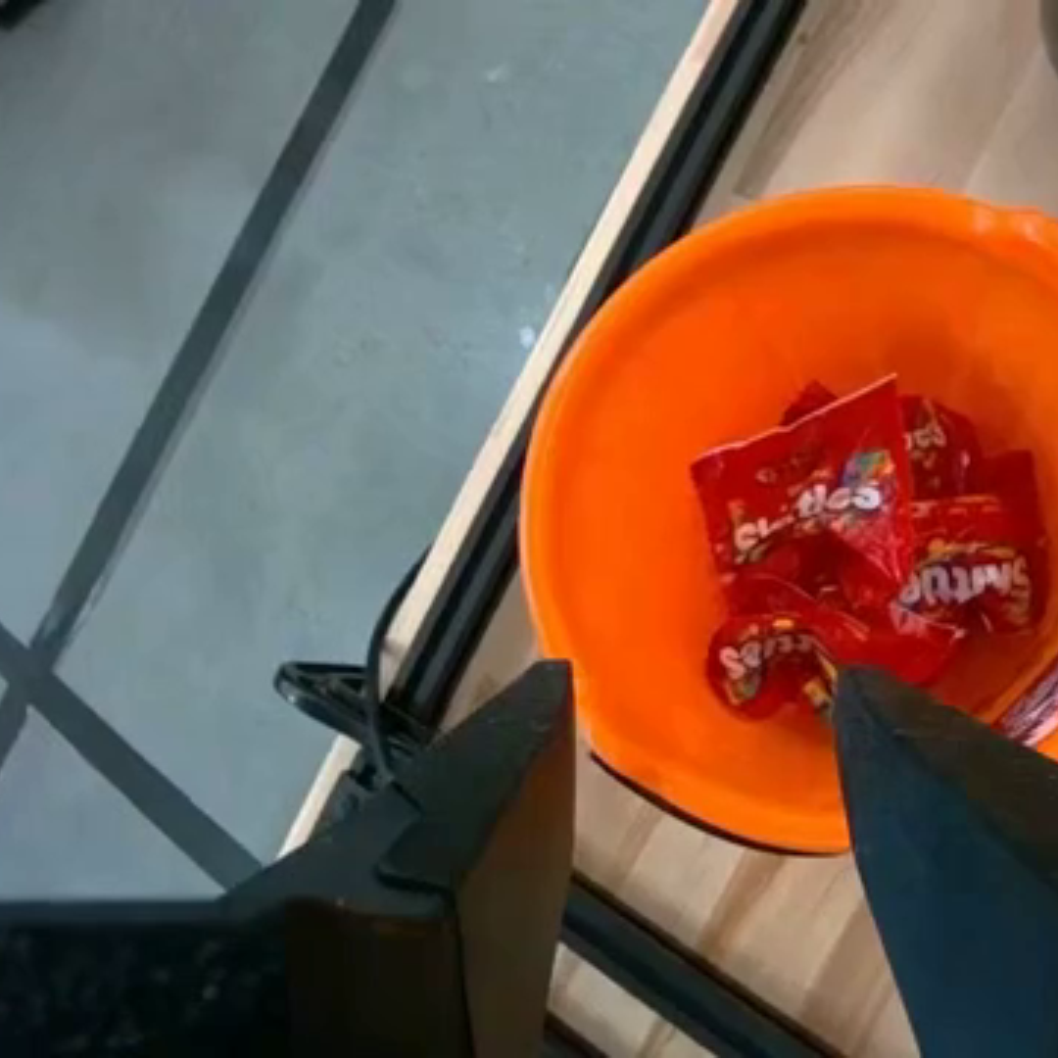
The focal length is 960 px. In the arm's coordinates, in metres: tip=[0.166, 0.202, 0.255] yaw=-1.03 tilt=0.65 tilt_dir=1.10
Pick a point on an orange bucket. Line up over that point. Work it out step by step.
Orange bucket: pixel (868, 545)
Going straight down, the gripper lands at: (922, 718)
Offset right in the picture ≈ -0.004 m
Offset up in the picture ≈ 0.048 m
Picture right, in the arm's axes = (cos(yaw), sin(yaw)) = (cos(-1.03), sin(-1.03)) = (0.515, -0.857)
Picture up, in the arm's axes = (-sin(yaw), cos(yaw)) = (0.857, 0.515)
Move = offset right · picture right + offset up · picture up = -0.004 · (0.515, -0.857) + 0.048 · (0.857, 0.515) = (0.039, 0.028) m
Goal = tip + move = (0.166, 0.202) + (0.039, 0.028) = (0.205, 0.230) m
Length of the move = √(0.039² + 0.028²) = 0.048 m
Already lined up (within 0.02 m)? 0.048 ≥ 0.02, so no
